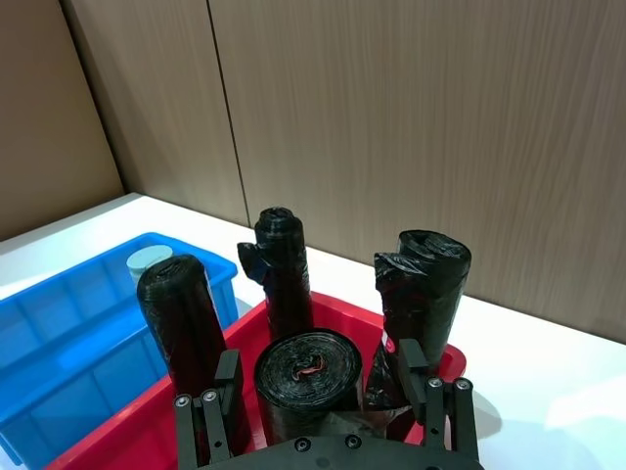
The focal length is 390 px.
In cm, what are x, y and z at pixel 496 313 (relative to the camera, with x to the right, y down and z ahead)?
(20.0, 8.5, 41.5)

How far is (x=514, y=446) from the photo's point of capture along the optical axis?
0.935ft

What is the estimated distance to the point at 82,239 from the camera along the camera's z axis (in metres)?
0.675

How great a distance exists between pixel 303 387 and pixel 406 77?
0.329m

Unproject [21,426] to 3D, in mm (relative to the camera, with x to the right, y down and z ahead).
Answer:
(-208, 137, 274)

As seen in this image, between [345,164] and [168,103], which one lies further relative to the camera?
[168,103]

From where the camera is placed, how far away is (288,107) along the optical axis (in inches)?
19.25

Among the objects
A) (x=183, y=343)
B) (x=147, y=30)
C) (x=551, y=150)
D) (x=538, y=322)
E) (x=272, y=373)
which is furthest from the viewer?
(x=147, y=30)

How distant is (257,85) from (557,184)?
0.367 meters

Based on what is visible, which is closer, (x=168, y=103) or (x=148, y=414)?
(x=148, y=414)

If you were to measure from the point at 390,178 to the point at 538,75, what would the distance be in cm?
17.3

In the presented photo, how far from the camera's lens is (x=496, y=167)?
1.190 feet

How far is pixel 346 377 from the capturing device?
154 millimetres

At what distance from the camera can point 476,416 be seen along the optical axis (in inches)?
12.22

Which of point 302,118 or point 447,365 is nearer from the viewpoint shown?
point 447,365

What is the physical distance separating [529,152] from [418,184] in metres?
0.115

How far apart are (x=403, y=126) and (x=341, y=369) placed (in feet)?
1.018

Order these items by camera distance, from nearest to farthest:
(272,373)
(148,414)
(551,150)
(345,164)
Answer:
(272,373) → (148,414) → (551,150) → (345,164)

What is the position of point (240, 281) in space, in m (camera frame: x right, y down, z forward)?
(-0.095, 0.061, 0.515)

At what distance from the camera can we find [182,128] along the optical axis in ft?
2.127

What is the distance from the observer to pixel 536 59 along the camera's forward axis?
0.307m

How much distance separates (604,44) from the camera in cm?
27.8

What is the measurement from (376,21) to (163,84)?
0.400 meters
